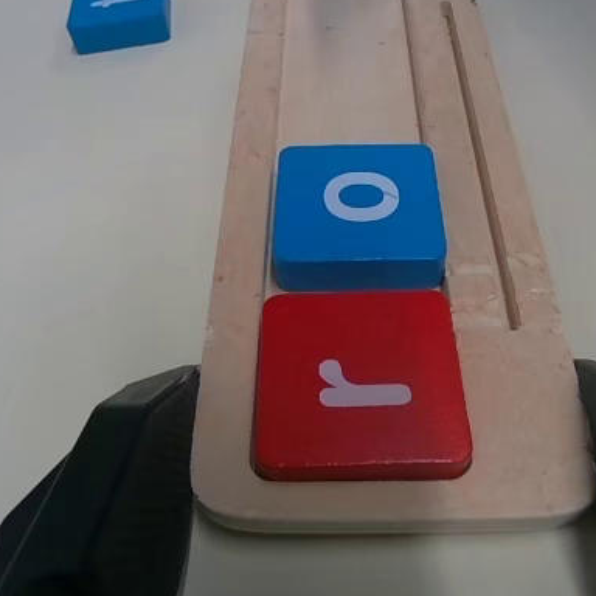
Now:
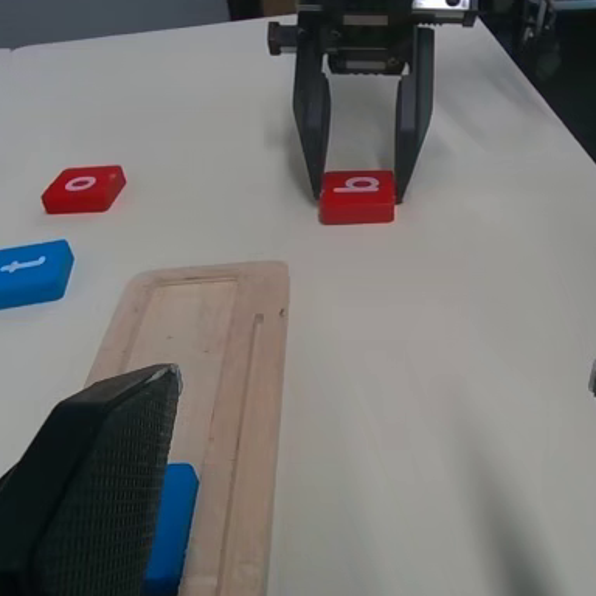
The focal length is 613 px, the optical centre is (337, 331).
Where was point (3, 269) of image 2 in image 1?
[95, 4]
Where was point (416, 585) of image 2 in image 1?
out of view
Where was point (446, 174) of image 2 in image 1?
out of view
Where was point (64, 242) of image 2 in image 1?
out of view
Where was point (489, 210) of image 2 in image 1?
out of view
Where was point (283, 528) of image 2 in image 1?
[534, 232]
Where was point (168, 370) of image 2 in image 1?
on the gripper
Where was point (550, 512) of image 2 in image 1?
out of view
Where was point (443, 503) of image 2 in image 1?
out of view
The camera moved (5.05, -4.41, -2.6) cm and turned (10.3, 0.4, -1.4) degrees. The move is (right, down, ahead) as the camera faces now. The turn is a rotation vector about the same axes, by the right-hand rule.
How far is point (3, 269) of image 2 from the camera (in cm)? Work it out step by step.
In image 1: (95, 4)
Lens distortion: too large to triangulate
Estimated depth: about 22.6 cm
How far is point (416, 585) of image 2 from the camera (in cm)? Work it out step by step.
In image 1: out of view, so can't triangulate
Estimated depth: about 13.4 cm
